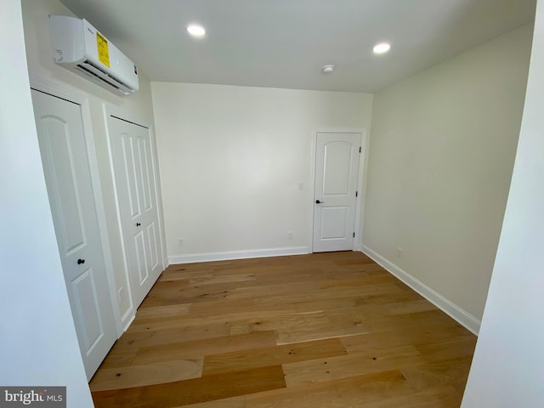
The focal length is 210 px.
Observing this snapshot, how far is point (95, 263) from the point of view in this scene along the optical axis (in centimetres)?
160

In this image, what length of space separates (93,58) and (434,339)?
339cm

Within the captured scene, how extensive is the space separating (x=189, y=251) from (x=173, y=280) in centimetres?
53

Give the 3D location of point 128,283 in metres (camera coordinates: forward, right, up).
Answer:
(2.05, -1.42, -0.79)

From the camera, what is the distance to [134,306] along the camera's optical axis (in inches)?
84.7

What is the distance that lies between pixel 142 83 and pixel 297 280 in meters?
3.09

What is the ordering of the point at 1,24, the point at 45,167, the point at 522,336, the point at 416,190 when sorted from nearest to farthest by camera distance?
the point at 1,24 → the point at 522,336 → the point at 45,167 → the point at 416,190

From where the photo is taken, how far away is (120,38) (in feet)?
5.73

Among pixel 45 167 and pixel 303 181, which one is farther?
pixel 303 181

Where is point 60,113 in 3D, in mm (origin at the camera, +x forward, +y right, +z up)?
(1297, -1317, 565)

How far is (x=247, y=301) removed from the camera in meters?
2.38

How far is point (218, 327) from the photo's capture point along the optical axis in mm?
2000

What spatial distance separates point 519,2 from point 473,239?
175 cm

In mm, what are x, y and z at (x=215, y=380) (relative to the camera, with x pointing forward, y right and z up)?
(1507, -410, -1278)

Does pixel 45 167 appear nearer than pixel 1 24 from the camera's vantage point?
No

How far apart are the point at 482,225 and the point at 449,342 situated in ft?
3.54

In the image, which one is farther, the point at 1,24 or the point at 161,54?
the point at 161,54

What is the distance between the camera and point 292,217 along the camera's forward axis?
3.43m

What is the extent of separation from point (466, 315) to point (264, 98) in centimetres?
341

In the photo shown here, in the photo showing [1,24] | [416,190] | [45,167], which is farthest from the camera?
[416,190]

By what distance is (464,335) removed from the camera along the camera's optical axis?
6.23 feet

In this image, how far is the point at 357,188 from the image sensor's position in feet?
11.6

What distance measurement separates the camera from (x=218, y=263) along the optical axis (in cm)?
325
